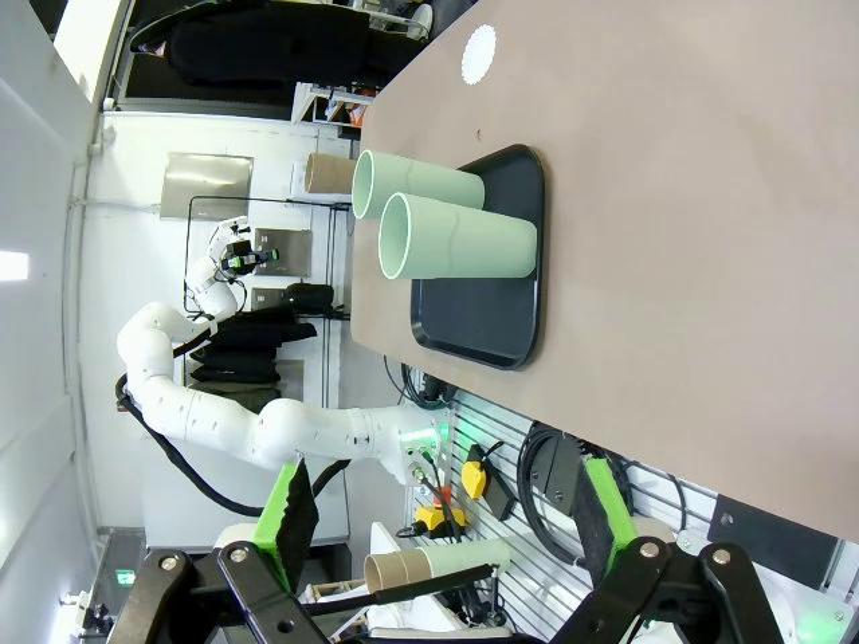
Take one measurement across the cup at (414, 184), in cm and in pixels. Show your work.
Actual span ≈ 17.0 cm
Edges: (352, 184), (482, 184)
Span in pixels = 482 - 352 = 130 px
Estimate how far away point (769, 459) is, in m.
0.272
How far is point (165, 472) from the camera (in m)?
3.777
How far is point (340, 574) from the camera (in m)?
4.784
